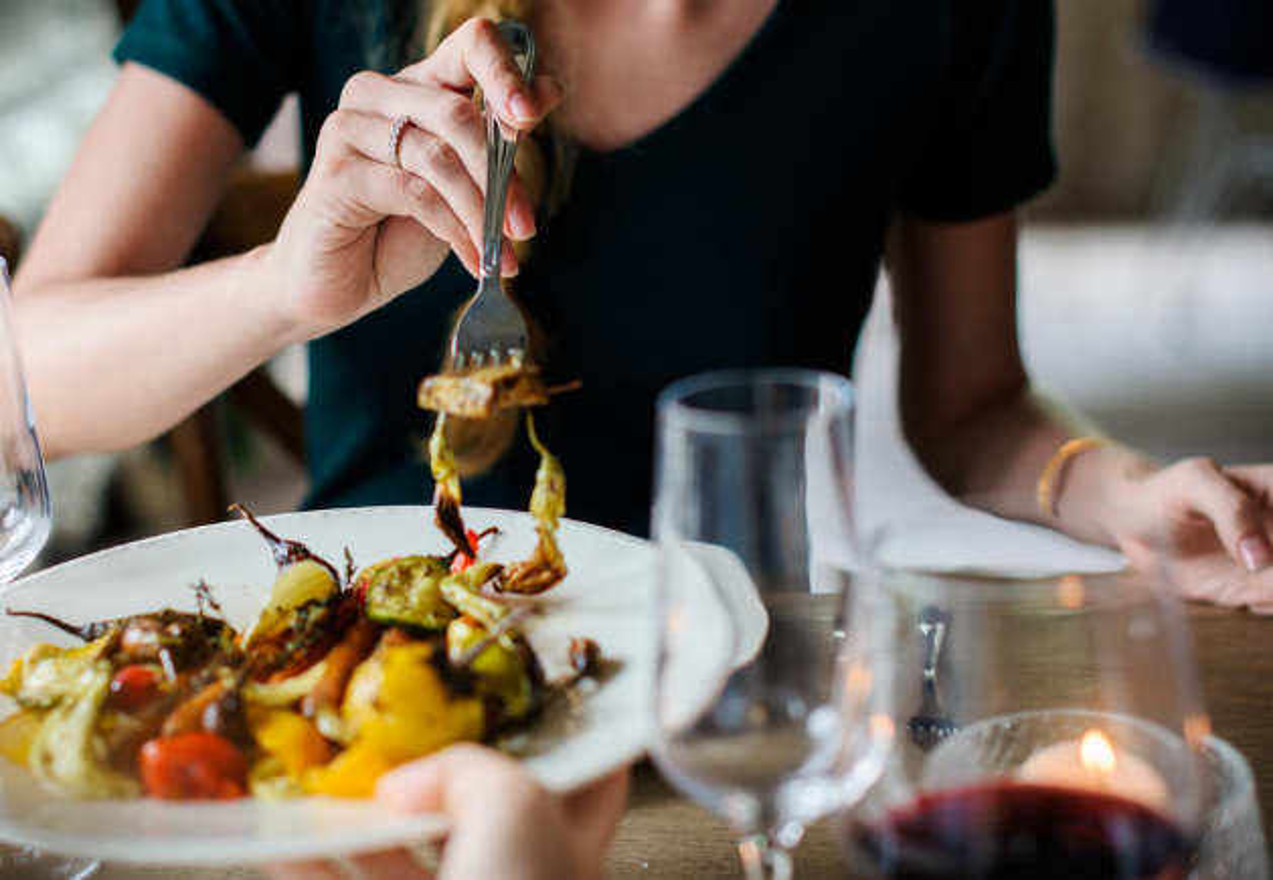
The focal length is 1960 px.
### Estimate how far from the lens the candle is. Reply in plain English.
Close to 700 millimeters.

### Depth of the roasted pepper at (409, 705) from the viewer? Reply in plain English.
The depth is 743 millimeters.

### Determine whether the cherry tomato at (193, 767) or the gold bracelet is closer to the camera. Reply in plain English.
The cherry tomato, by the look of it.

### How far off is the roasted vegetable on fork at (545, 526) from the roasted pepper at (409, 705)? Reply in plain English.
About 149 millimeters apart.

